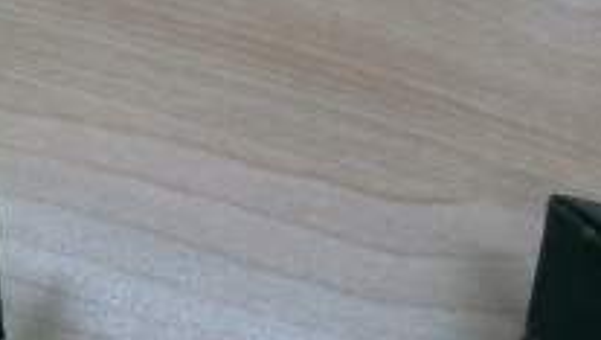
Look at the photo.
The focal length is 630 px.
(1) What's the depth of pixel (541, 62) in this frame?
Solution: 13.3 cm
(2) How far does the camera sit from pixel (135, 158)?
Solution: 11.6 cm
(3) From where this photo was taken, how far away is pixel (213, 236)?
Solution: 11.1 cm
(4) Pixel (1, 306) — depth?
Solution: 10.2 cm
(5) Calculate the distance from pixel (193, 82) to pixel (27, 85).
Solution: 3.3 cm
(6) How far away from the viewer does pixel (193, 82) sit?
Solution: 12.4 cm
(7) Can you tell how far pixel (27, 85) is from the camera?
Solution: 12.1 cm
